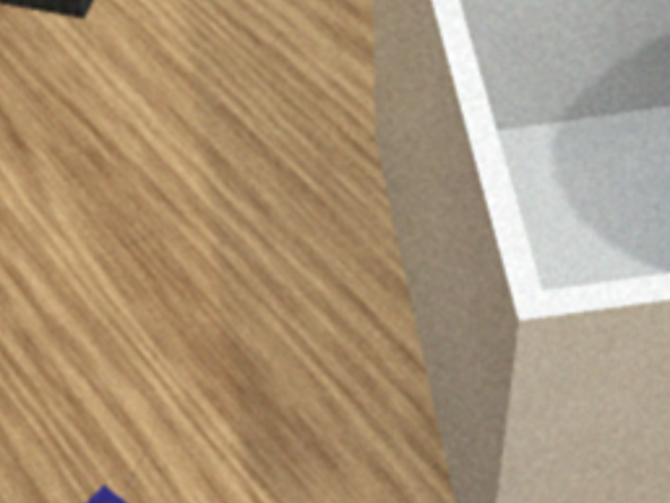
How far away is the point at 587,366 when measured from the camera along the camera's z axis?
1.156 feet

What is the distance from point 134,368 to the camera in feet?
1.731

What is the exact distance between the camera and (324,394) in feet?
1.704

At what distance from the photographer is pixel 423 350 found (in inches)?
20.59

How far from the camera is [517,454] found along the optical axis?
38.3 cm

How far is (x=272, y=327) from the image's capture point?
53.7 centimetres
